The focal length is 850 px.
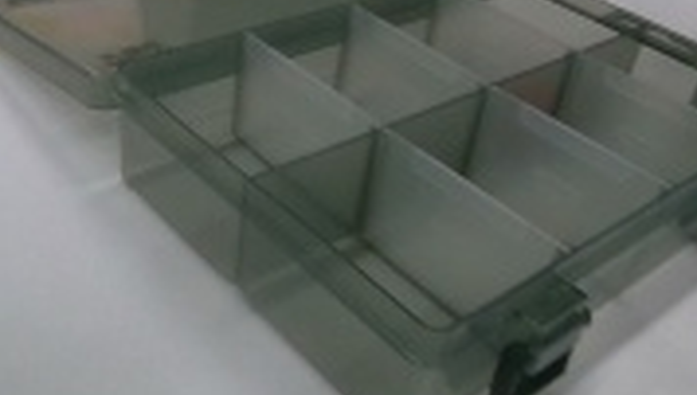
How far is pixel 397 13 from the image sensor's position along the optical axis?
12.83 inches

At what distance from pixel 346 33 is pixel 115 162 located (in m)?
0.096

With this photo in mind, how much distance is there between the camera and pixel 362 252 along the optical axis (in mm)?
258

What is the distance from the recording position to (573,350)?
0.739ft

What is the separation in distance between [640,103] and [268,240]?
5.73 inches

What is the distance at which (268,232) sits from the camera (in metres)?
0.208

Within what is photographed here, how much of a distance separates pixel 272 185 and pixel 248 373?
0.048m

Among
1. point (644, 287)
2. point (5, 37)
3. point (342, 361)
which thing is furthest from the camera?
point (5, 37)

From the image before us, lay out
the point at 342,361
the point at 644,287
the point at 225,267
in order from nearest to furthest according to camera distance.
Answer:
the point at 342,361 → the point at 225,267 → the point at 644,287

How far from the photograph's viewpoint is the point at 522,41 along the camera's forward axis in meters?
0.316

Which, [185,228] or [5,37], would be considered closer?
[185,228]

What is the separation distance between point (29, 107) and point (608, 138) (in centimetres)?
20.2

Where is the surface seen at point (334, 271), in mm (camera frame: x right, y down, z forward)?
(-4, 17, 196)

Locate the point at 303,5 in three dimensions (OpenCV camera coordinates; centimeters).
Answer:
(-2.1, -8.8, 38.6)

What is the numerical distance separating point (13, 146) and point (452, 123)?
14.3 cm

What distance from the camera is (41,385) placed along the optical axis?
20.2cm

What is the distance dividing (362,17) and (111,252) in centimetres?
12.4

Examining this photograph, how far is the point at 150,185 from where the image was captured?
10.02 inches

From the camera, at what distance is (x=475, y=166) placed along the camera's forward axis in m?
0.284

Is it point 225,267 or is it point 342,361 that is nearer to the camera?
point 342,361

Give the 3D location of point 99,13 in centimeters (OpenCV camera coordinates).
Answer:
(-10.5, -7.8, 34.6)

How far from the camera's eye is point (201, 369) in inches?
8.45

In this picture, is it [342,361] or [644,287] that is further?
[644,287]
